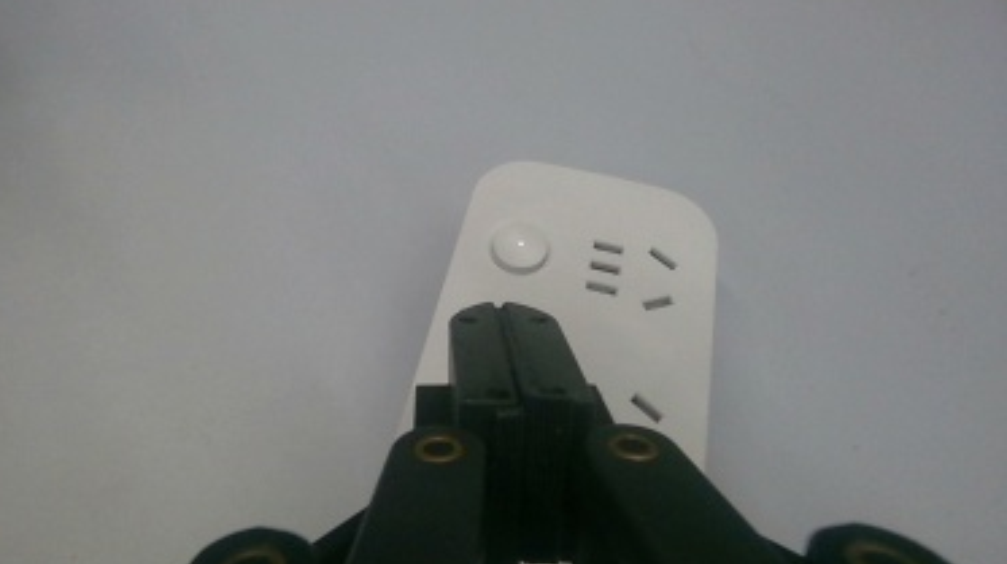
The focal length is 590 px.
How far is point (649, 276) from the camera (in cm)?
15.1
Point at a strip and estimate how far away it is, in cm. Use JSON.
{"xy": [673, 327], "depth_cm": 14.4}
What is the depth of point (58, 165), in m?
0.21
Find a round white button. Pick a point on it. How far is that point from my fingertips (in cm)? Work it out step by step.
Where the fingertips would meet: pixel (480, 349), depth ≈ 11.2 cm
Round white button: pixel (519, 246), depth ≈ 15.4 cm
Ahead = object depth - fingertip depth = 15.4 - 11.2 = 4.2 cm
Right of the fingertips ≈ 1.4 cm
Down from the fingertips ≈ -2.4 cm
Distance = sqrt(ahead^2 + right^2 + down^2) = sqrt(4.2^2 + 1.4^2 + (-2.4)^2) = 5.0 cm
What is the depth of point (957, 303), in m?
0.19
